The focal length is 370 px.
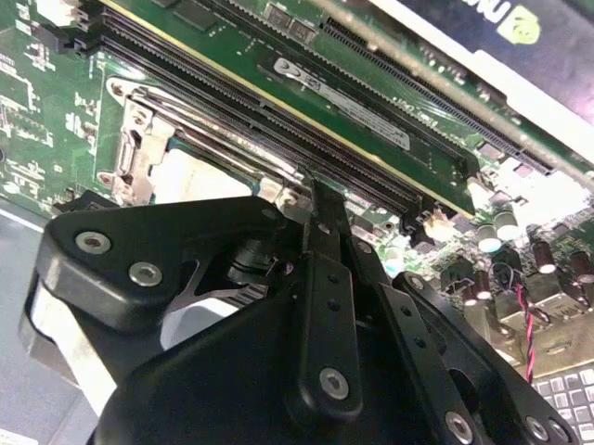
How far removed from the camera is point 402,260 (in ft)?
0.58

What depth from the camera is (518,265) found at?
0.15 metres

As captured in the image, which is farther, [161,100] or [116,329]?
[161,100]

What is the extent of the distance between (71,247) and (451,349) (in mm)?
98

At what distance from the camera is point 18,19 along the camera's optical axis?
135 mm

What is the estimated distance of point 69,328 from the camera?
0.07m

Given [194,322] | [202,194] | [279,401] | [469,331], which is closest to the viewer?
[279,401]

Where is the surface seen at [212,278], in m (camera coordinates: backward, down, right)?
(-0.109, 0.017, -0.025)

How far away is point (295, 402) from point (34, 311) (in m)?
0.06

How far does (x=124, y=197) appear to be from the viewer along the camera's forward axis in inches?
7.16

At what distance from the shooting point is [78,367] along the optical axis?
0.232 ft

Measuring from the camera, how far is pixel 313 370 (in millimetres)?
65

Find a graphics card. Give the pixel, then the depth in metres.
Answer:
(484, 37), 0.045 metres

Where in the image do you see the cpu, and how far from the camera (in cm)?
(197,171), 15.8 cm

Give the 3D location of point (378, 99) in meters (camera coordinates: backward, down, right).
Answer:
(-0.124, -0.040, 0.028)

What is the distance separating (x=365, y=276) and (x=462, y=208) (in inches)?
1.41

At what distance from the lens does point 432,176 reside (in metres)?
0.11

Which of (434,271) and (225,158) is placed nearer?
(225,158)

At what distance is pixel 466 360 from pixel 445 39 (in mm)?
86
